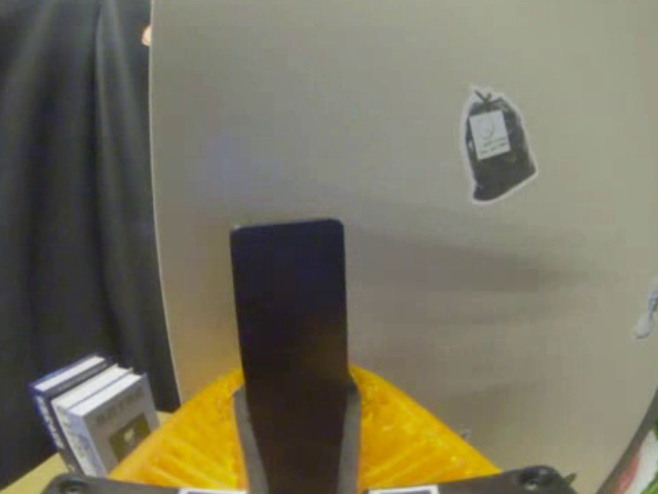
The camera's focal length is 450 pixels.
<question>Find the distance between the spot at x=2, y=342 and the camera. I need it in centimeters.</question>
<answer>Close to 63 centimeters.</answer>
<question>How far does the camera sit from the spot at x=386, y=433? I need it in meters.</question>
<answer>0.11 meters from the camera.</answer>
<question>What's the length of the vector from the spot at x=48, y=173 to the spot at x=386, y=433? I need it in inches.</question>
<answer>Best guess: 35 inches.</answer>
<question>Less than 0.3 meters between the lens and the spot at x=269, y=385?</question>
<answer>yes</answer>
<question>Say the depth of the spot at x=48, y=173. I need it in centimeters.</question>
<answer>I'd say 75 centimeters.</answer>
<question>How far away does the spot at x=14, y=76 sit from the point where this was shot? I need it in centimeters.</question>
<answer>Roughly 65 centimeters from the viewpoint.</answer>
